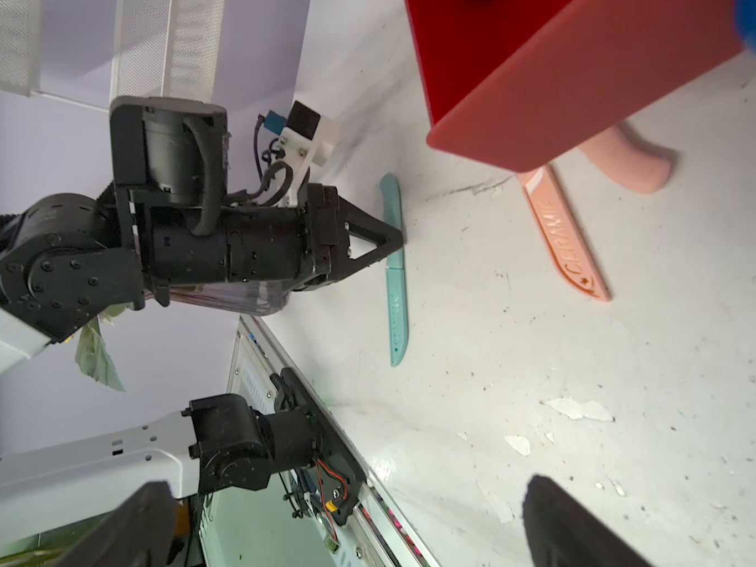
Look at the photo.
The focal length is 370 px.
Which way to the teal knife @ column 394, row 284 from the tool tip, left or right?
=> Right for the teal knife @ column 394, row 284.
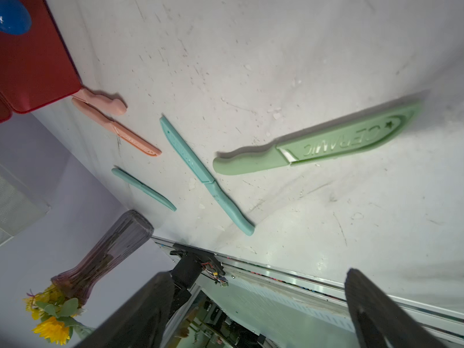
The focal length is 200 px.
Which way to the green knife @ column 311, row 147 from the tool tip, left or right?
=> Right for the green knife @ column 311, row 147.
